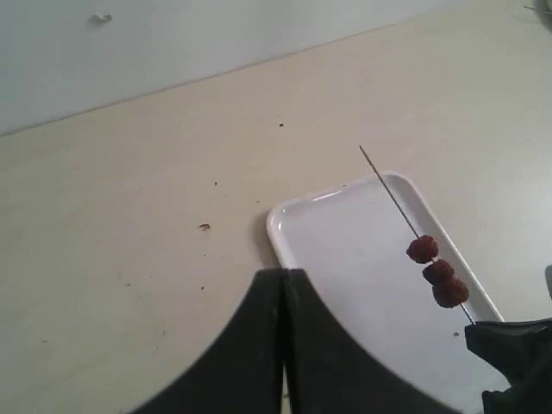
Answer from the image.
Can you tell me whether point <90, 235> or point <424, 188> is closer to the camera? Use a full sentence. Between point <90, 235> and point <424, 188>, the one that comes first in depth is point <90, 235>.
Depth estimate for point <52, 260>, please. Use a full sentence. The camera sees point <52, 260> at a depth of 422mm.
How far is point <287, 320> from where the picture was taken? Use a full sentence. The camera is separated from point <287, 320> by 92mm.
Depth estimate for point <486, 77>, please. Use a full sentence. The estimated depth of point <486, 77> from the camera is 652mm.
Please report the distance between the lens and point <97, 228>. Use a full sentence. The distance from the camera to point <97, 228> is 445mm.
